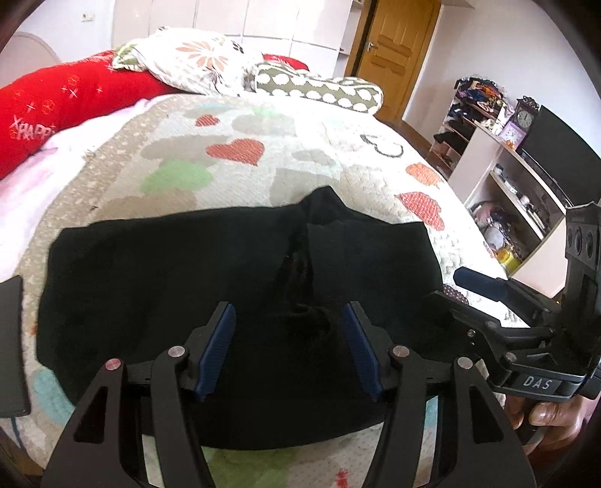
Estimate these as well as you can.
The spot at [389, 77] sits two hundred nine centimetres from the camera.
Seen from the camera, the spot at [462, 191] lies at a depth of one hundred thirty centimetres.
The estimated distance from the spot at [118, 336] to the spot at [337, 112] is sixty-eight centimetres.
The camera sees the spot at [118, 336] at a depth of eleven centimetres.
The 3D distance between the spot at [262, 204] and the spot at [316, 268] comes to twelve centimetres.
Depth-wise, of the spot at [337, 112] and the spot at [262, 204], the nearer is the spot at [262, 204].
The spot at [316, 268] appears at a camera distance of seventeen centimetres.
